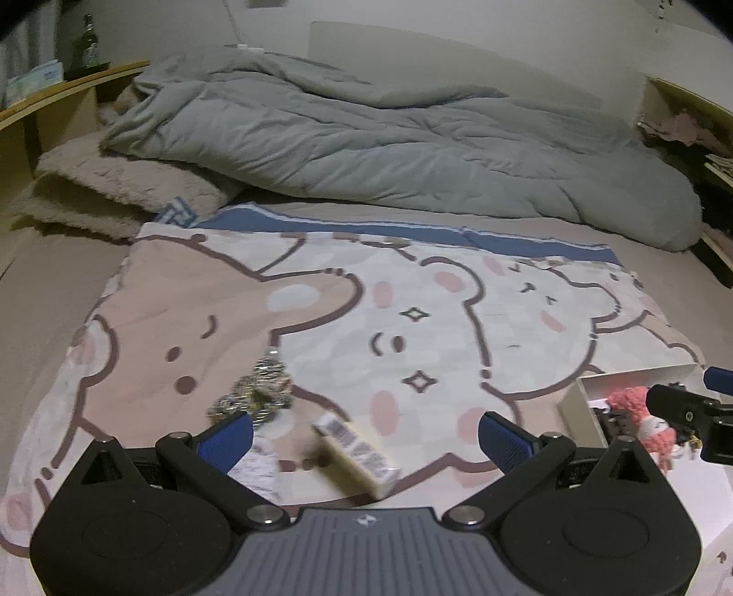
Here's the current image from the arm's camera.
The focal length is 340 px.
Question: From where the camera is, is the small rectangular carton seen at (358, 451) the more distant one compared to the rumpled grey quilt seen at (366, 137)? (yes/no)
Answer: no

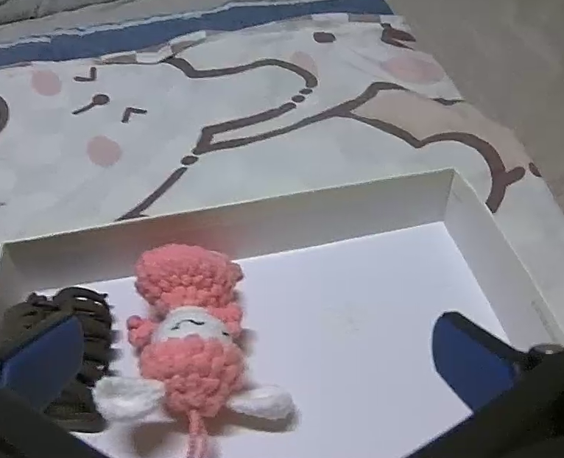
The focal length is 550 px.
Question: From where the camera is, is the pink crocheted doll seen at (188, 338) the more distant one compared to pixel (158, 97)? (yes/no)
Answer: no

